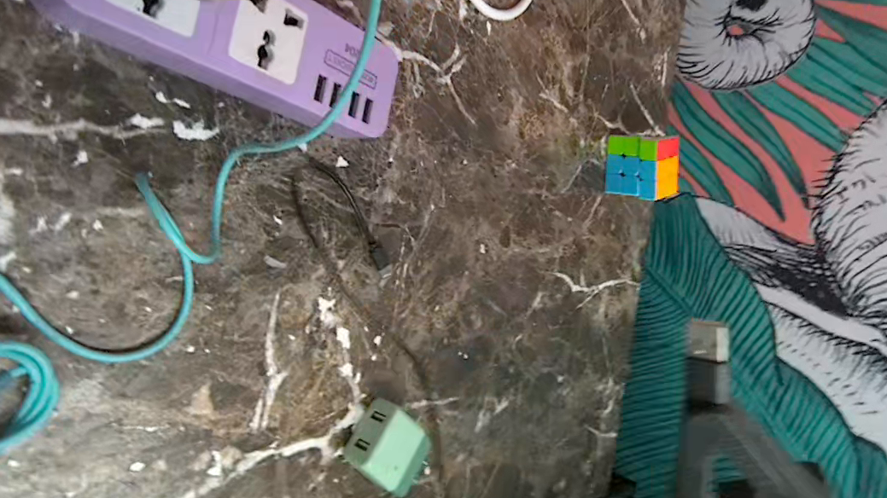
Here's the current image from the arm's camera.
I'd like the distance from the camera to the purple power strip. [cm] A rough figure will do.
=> 27 centimetres
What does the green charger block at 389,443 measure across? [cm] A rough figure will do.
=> 5 centimetres
